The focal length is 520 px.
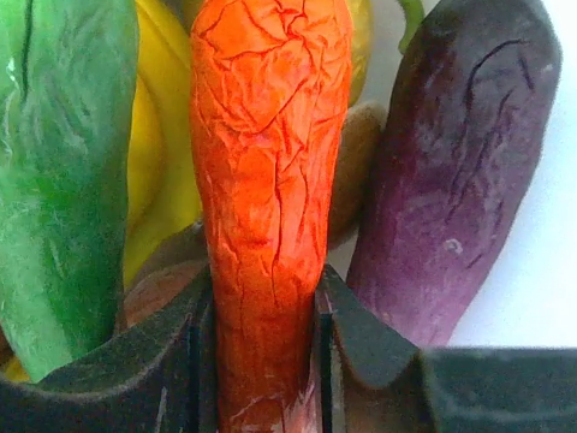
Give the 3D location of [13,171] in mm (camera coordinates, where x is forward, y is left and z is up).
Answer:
(86, 46, 8)

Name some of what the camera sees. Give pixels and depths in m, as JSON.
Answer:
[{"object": "purple eggplant", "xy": [462, 153], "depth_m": 0.136}, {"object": "orange-red pepper toy", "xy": [269, 164], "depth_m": 0.097}, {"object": "green pepper", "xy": [34, 128], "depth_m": 0.085}]

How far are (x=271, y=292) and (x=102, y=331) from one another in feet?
0.116

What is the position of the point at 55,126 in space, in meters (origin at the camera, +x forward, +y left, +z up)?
(0.086, 0.039, 0.015)

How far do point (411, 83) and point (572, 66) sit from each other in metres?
0.044

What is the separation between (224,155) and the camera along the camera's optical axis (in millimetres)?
98

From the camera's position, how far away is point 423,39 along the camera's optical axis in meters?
0.139

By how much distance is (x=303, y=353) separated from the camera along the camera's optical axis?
0.120 m

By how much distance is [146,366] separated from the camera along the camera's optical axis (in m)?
0.076

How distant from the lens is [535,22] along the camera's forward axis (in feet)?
0.429

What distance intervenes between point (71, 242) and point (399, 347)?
61 mm

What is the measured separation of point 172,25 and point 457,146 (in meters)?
0.078

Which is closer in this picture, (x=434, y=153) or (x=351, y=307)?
(x=351, y=307)

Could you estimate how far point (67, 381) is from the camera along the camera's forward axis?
0.238 ft

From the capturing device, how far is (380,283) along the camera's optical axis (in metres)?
0.147

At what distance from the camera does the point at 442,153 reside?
0.137m

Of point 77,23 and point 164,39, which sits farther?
point 164,39

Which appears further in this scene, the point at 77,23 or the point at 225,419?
the point at 225,419
